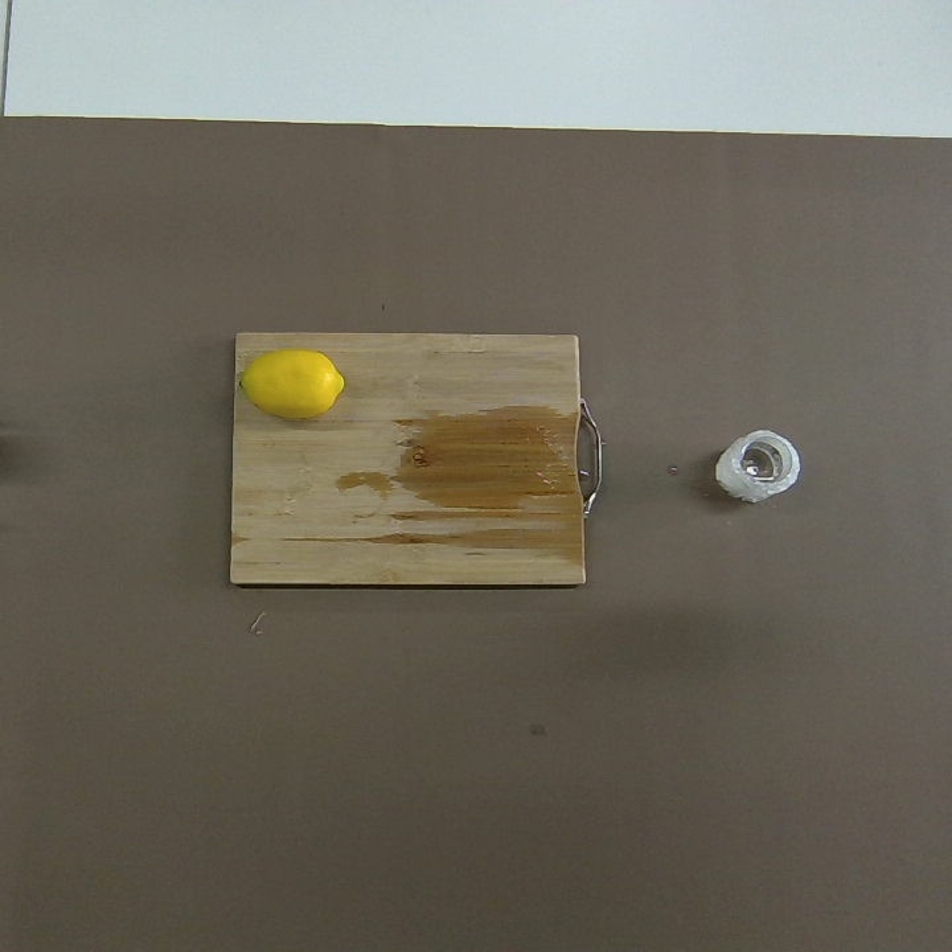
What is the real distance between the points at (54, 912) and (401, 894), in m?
0.314
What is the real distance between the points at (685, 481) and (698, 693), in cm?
20.2
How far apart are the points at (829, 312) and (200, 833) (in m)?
0.790
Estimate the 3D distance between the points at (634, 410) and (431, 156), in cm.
33.0
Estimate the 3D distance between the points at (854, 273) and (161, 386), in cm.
70.5
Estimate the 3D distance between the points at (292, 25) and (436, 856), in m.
0.844
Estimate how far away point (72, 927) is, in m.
0.819
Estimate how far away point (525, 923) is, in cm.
82.4
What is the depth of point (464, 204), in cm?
92.5
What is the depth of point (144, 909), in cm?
82.0
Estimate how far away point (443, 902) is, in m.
0.826
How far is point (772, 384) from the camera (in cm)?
89.5
